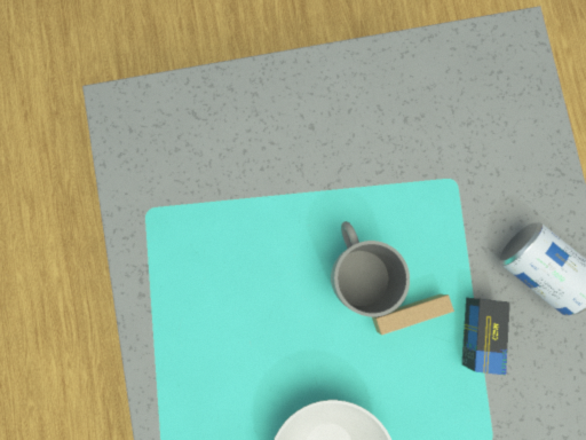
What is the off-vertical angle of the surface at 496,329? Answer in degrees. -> 90 deg
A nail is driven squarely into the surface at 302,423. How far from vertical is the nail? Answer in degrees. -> 55 deg
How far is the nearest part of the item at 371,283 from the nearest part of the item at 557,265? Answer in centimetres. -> 14.0 cm
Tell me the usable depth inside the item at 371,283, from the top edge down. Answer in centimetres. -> 9.4 cm
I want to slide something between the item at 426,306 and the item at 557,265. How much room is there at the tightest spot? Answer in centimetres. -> 8.4 cm
